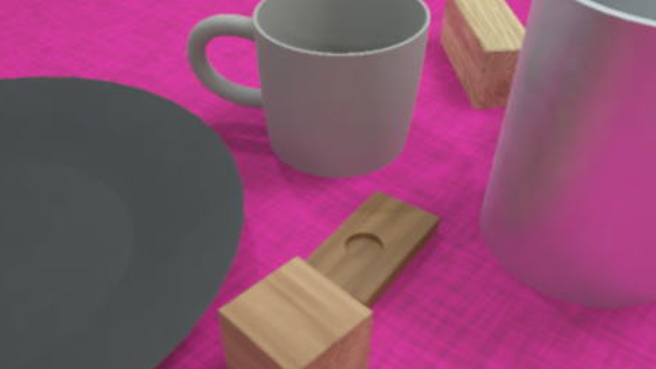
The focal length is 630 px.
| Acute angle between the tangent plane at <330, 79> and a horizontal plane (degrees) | 89 |
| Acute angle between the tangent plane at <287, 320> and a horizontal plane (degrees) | 0 |
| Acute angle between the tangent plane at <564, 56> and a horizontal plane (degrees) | 90 |
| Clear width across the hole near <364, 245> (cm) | 1.6 |
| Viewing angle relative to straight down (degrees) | 51 |
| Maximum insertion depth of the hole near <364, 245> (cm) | 0.3 |
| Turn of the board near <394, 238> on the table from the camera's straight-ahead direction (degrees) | 34 |
